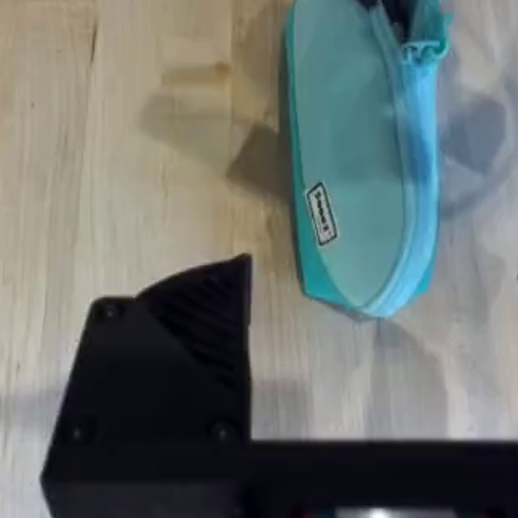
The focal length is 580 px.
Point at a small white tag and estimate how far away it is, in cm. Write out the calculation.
Position in the image: (318, 203)
Edges: (314, 185), (328, 241)
Size in pixels = sqrt((328 - 314)**2 + (241 - 185)**2) = 58 px
True size ~ 3.3 cm
Distance from the camera = focal length * true size / size in pixels = 580 * 3.3 / 58 = 33.0 cm
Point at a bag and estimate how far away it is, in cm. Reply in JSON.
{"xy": [365, 27], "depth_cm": 30.0}
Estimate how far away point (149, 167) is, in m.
0.36
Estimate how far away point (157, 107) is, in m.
0.38
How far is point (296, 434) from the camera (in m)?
0.33
